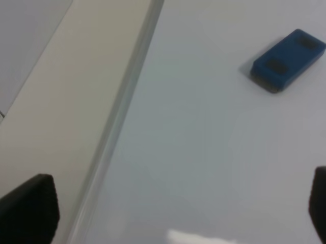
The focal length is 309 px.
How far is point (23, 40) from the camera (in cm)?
49.6
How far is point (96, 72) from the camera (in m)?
0.492
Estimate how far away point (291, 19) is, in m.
0.518
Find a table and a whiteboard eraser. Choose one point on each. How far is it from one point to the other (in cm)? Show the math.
Table: pixel (61, 101), depth ≈ 46.7 cm
Whiteboard eraser: pixel (288, 59), depth ≈ 44.2 cm
Gap in the image plane ≈ 33.3 cm
Depth gap = 46.7 − 44.2 = 2.5 cm
Distance = √(gap in the image plane² + depth gap²) = √(33.3² + 2.5²) = 33.4 cm
